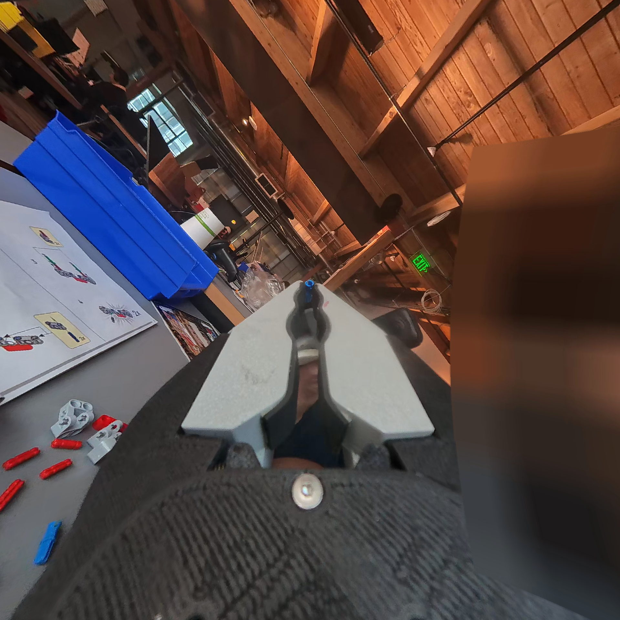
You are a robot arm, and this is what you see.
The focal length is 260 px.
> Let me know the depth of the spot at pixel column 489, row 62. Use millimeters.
2181 millimeters, roughly.
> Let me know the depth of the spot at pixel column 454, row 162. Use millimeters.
3084 millimeters, roughly.
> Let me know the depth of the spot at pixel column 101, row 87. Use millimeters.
3172 millimeters, roughly.
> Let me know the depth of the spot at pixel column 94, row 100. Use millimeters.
3247 millimeters, roughly.
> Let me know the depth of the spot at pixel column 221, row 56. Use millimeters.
3735 millimeters, roughly.
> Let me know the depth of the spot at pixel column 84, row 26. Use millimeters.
4901 millimeters, roughly.
